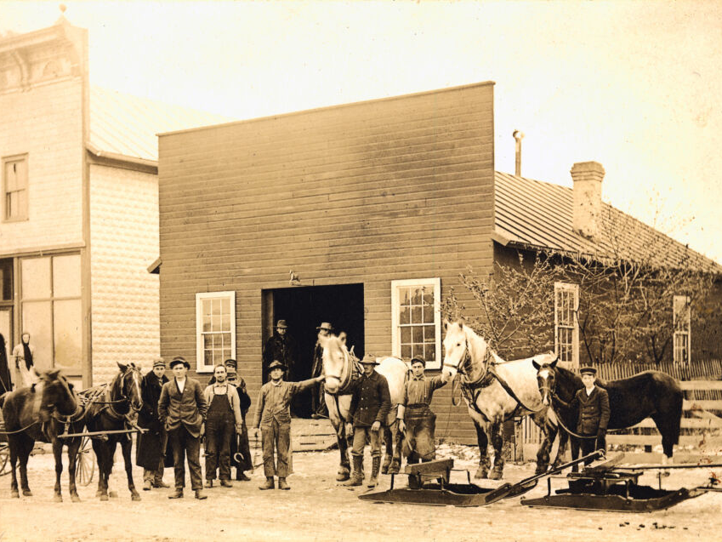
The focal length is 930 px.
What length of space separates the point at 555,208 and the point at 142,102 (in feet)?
41.6

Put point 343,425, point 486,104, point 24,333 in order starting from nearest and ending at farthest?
point 343,425 → point 486,104 → point 24,333

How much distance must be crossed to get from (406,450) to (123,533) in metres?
5.15

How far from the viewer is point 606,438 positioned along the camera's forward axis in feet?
47.1

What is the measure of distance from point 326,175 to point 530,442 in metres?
6.95

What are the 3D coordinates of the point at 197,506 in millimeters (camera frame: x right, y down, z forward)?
(-2265, 3269, 12896)

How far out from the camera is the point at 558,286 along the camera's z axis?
18910mm

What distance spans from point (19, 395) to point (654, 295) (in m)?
12.0

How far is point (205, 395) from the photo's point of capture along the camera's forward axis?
14.5 meters

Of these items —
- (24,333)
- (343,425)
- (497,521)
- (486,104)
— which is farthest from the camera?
(24,333)

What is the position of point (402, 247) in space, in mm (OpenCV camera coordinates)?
(842, -482, 18884)

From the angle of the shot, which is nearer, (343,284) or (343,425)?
(343,425)

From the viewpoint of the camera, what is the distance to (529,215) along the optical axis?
20.6 meters

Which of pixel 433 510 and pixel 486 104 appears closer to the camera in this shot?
pixel 433 510

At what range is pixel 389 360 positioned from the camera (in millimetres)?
15766

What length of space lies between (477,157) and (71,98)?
1167 cm

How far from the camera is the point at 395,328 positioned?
1888cm

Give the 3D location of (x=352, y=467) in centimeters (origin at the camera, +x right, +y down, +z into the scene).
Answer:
(-15, 345, 1638)

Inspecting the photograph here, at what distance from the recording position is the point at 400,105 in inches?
741

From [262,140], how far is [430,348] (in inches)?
239

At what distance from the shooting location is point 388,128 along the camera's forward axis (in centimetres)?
1900

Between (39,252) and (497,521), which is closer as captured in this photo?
(497,521)

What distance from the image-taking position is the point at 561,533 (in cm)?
1034
